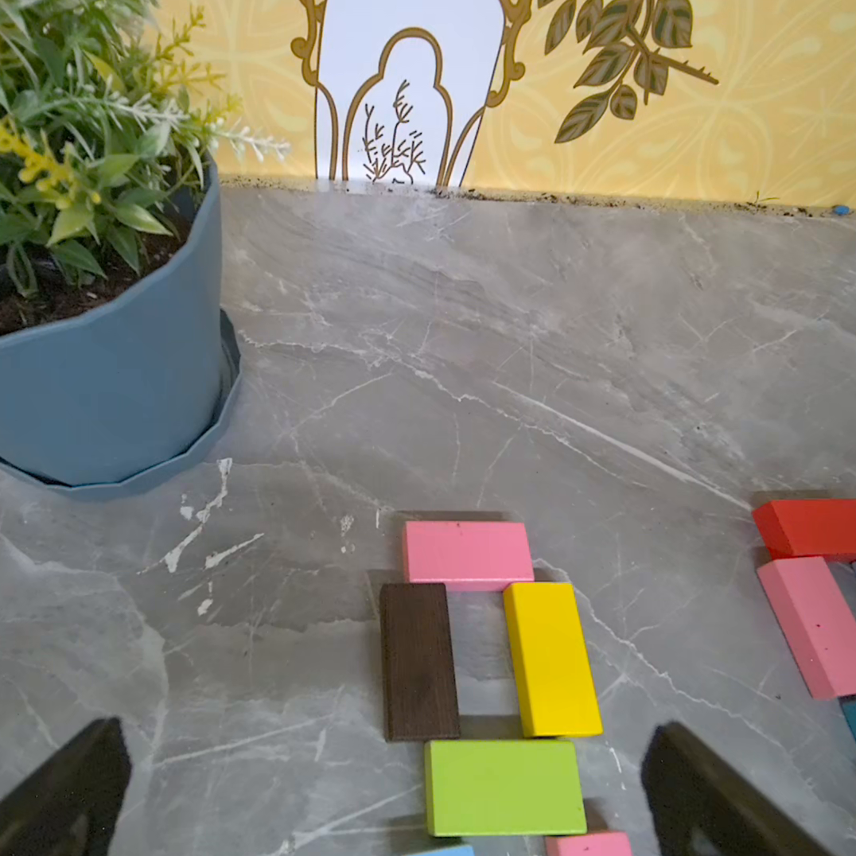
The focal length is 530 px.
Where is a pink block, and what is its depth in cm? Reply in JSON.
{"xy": [841, 671], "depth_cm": 25.0}
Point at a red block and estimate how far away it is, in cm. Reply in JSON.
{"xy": [803, 528], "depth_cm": 28.3}
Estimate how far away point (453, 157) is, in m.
0.428
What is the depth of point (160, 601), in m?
0.240
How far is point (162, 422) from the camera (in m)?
0.227
